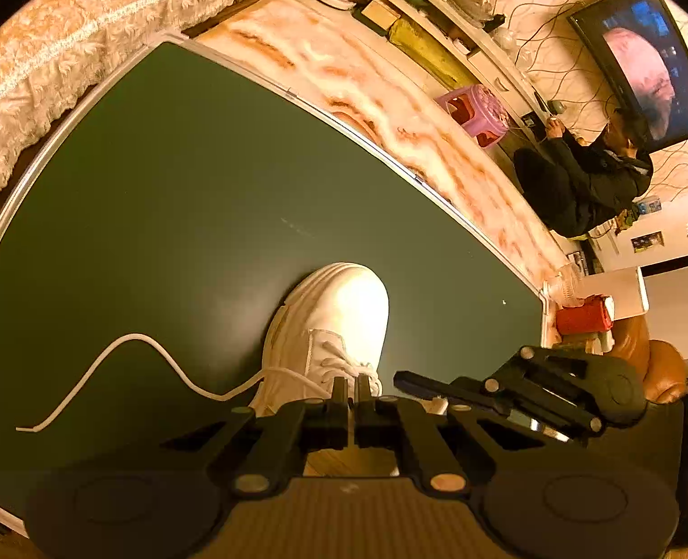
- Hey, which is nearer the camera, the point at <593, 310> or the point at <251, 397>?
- The point at <251, 397>
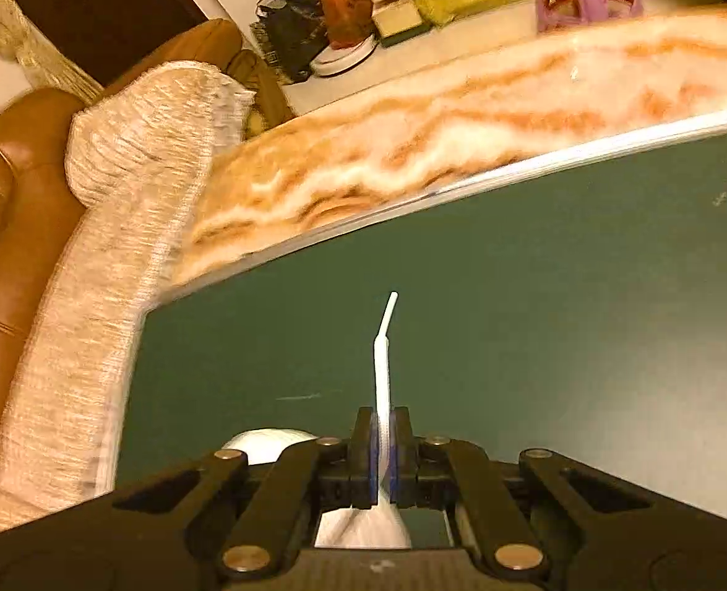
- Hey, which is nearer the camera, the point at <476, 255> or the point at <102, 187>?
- The point at <476, 255>
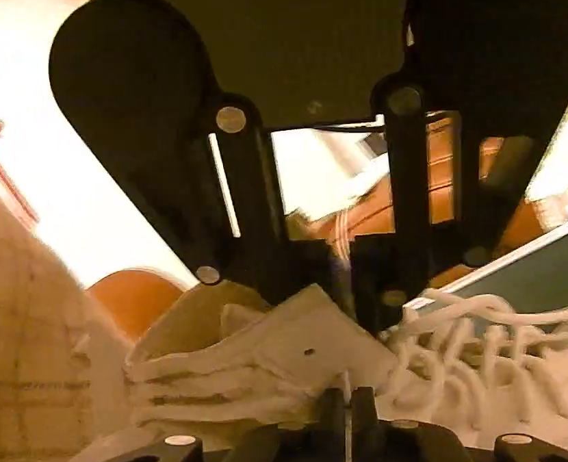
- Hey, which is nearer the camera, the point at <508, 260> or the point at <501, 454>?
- The point at <501, 454>
